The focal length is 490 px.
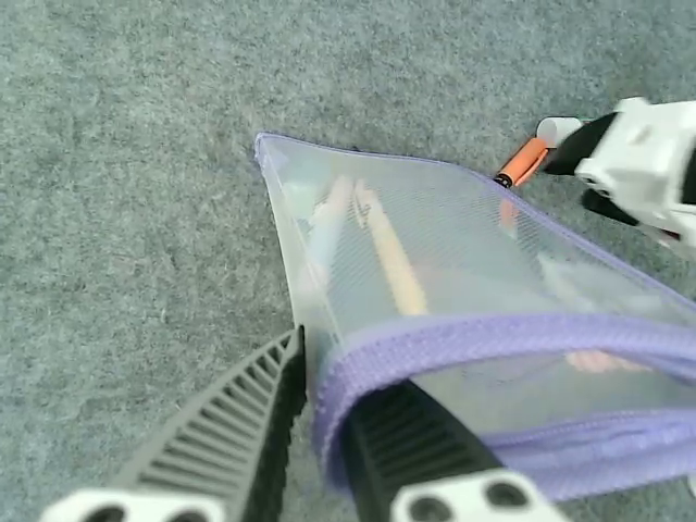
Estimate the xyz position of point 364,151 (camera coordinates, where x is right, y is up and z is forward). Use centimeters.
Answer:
(1.2, 6.7, 30.0)

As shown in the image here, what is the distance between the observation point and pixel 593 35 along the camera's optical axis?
36.8cm

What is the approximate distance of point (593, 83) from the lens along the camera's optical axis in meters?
0.362

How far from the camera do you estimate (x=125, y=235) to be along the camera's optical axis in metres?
0.252

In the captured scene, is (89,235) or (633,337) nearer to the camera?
(633,337)

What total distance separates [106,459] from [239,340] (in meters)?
0.083

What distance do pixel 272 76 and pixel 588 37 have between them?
0.244m

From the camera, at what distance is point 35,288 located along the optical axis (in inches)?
9.34

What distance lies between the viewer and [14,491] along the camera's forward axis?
0.739 feet

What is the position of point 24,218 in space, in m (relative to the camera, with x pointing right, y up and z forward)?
(-0.156, 0.021, 0.239)

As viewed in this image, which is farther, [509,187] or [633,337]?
[509,187]

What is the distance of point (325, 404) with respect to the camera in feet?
0.355

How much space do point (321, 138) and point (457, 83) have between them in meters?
0.105

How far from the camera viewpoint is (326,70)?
29.8cm

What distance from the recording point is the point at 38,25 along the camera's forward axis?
0.251m

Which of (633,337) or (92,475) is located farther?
(92,475)

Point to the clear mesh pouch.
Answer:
[457,283]

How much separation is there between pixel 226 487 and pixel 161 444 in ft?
0.055
